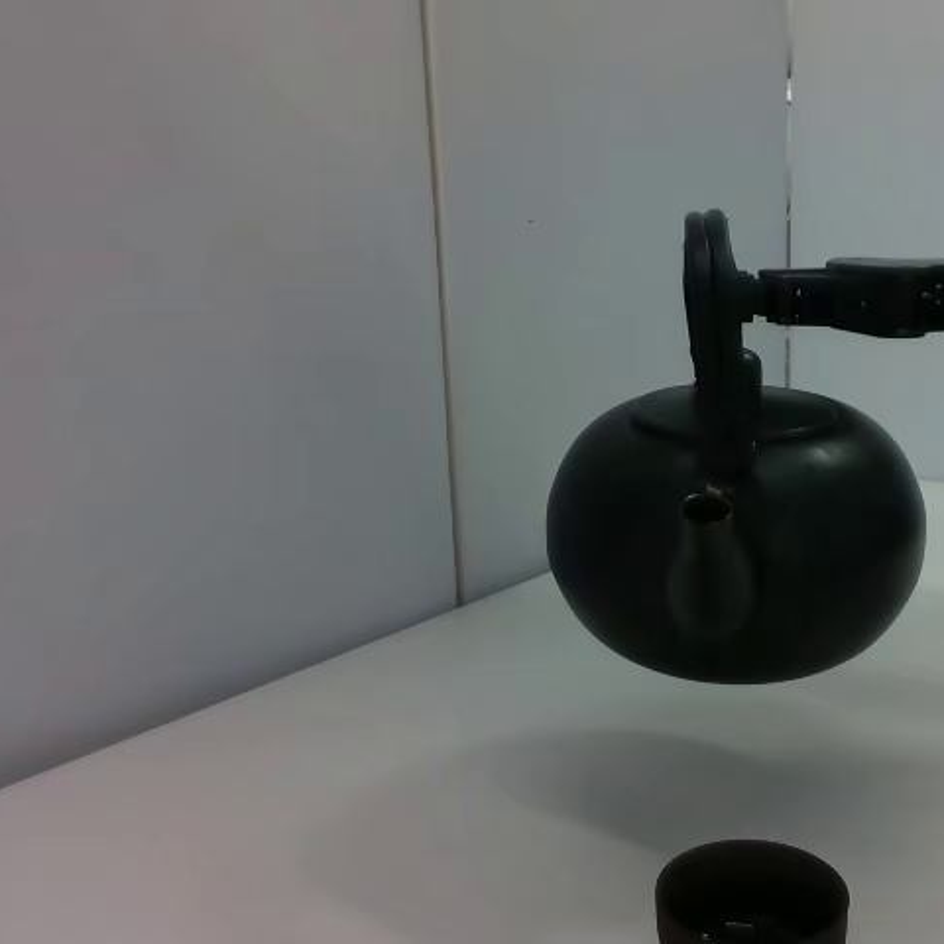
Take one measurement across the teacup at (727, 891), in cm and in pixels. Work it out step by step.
Real size ≈ 5.1 cm
Edge pixels: (655, 891), (848, 891)
Size in pixels = 848 - 655 = 193 px
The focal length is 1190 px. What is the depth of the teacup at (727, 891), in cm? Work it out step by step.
Distance = focal length * real size / size in pixels = 1190 * 5.1 / 193 = 31.4 cm
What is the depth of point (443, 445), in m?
0.64
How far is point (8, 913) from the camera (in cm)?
37.7
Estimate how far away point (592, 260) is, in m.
0.72
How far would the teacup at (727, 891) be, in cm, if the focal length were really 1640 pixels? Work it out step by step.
Distance = focal length * real size / size in pixels = 1640 * 5.1 / 193 = 43.3 cm
